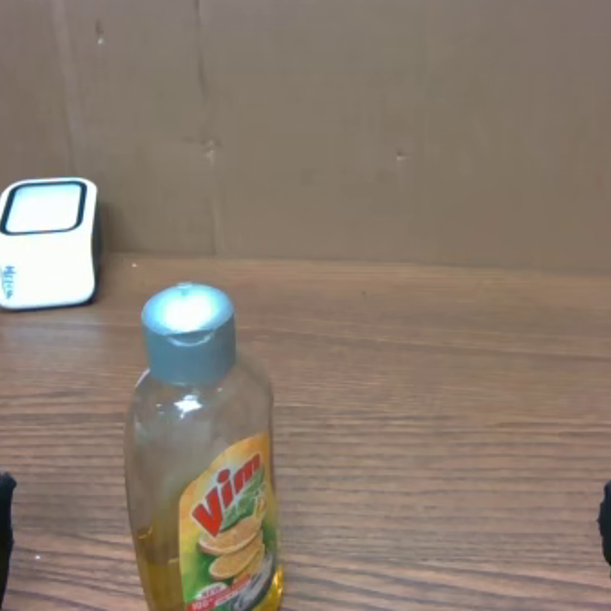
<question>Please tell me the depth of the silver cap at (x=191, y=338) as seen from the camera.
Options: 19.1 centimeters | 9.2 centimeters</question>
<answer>19.1 centimeters</answer>
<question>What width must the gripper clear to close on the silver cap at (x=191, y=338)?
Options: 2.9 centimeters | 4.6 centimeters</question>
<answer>2.9 centimeters</answer>
